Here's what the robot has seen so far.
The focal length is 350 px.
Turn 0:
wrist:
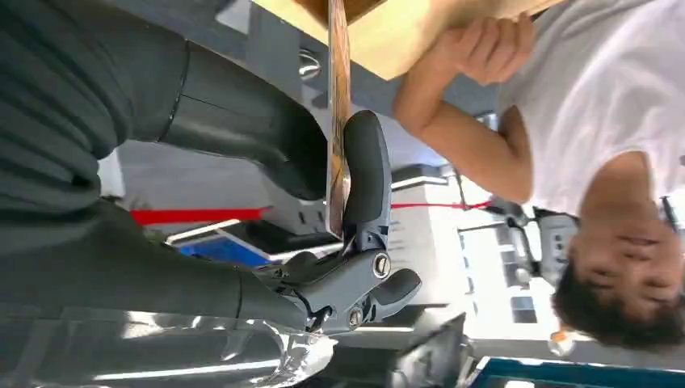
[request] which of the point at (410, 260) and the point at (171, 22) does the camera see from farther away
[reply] It's the point at (410, 260).
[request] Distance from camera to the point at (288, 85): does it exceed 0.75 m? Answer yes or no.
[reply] yes
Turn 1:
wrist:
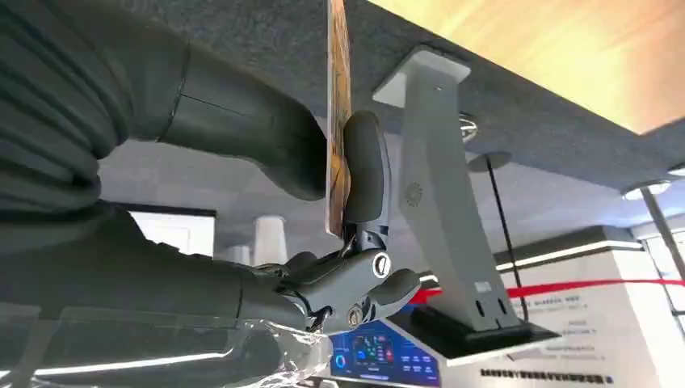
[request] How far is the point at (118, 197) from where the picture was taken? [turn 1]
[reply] About 2.23 m from the camera.
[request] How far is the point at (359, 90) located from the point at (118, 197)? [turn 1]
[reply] About 1.74 m.
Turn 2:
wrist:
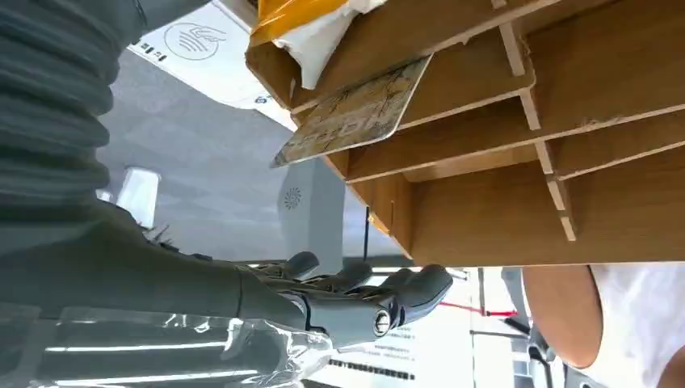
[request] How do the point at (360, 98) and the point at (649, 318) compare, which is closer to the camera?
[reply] The point at (360, 98) is closest.
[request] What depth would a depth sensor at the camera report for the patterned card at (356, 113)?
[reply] 0.12 m, roughly.
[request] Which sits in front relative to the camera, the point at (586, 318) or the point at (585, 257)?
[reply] The point at (585, 257) is nearer the lens.
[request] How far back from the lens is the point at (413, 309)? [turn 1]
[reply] The depth is 1.15 m.
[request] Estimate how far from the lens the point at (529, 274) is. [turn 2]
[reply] Estimated at 0.72 m.
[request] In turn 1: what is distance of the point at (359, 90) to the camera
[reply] About 1.53 m from the camera.
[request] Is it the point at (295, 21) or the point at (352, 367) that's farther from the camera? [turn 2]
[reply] The more distant is the point at (352, 367).
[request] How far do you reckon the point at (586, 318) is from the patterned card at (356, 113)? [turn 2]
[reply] Roughly 0.72 m in a straight line.
